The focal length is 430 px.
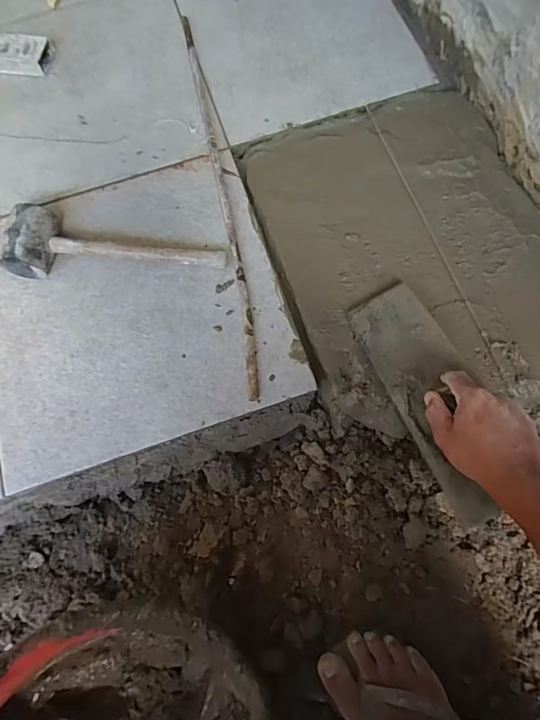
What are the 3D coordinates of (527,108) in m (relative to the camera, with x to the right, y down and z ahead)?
(0.334, -0.327, 0.535)

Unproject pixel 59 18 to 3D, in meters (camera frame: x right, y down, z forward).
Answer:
(-0.371, -0.607, 0.770)

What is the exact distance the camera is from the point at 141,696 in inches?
16.81

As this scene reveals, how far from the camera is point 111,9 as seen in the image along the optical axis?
2.520ft

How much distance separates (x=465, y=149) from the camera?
632mm

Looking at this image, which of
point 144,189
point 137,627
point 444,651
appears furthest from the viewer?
point 144,189

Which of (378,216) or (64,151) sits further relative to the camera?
(64,151)

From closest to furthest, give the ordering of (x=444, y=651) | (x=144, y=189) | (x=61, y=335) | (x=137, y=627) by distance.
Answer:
(x=137, y=627)
(x=444, y=651)
(x=61, y=335)
(x=144, y=189)

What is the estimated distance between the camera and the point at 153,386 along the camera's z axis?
0.55 meters

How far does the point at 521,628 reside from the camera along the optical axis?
0.50 m

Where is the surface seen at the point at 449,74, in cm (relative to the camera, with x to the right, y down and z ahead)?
(28.7, -45.5, 66.2)

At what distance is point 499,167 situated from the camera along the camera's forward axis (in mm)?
616

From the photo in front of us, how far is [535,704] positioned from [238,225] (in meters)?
0.69

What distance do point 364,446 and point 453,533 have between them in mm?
151

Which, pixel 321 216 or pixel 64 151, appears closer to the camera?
pixel 321 216

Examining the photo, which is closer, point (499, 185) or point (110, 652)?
point (110, 652)

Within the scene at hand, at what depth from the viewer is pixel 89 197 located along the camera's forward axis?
2.141 feet

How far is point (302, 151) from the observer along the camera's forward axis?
656 mm

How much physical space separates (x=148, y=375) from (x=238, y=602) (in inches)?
11.96

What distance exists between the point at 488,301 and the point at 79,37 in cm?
81.3

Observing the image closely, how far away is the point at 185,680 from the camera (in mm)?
433

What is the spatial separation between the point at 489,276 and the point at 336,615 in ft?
1.58

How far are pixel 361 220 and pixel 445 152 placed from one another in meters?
0.18
